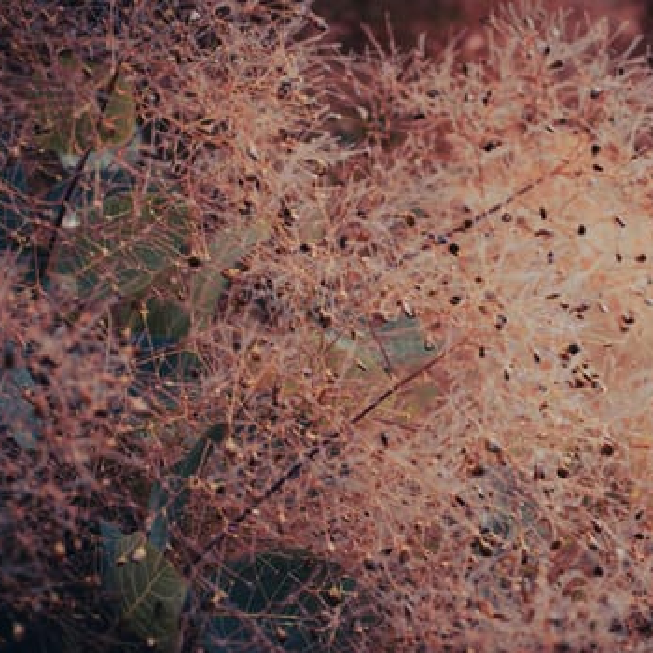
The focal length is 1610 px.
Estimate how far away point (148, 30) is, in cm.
51.5
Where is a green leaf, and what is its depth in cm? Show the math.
Position in the image: (124, 247)
Edge pixels: (58, 277), (185, 215)
Size in pixels = √((185 − 58)² + (277 − 215)²) = 141 px
Actual size ≈ 4.6 cm
Depth = focal length × actual size / size in pixels = 1610 × 4.6 / 141 = 52.5 cm
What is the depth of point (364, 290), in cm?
53.0
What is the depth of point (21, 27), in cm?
52.4
